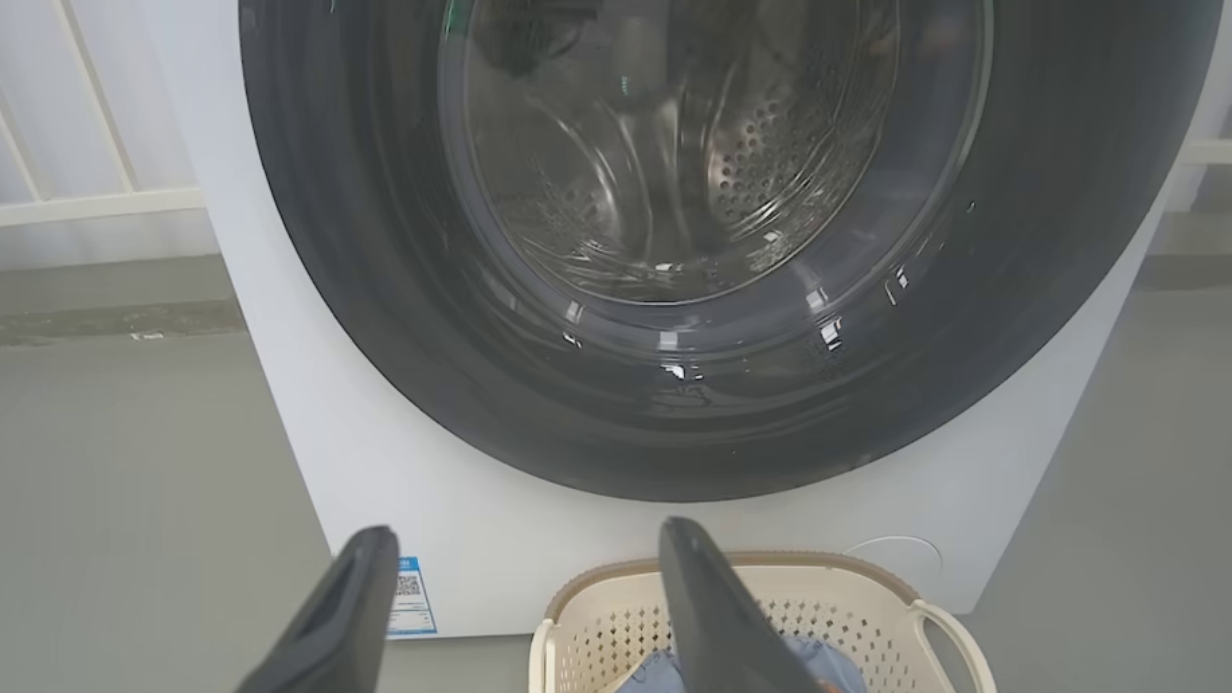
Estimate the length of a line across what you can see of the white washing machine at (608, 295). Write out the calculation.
Actual span ≈ 55.7 cm
Edge pixels: (239, 295), (1125, 295)
Span in the image = 1125 - 239 = 886 px
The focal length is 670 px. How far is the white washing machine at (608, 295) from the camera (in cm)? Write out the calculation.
Depth = focal length · actual span / span in the image = 670 · 55.7 / 886 = 42.1 cm
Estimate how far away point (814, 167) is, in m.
0.41
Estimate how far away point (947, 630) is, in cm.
43.2
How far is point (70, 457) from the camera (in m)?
0.90
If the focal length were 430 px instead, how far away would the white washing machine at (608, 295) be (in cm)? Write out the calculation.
Depth = focal length · actual span / span in the image = 430 · 55.7 / 886 = 27.0 cm
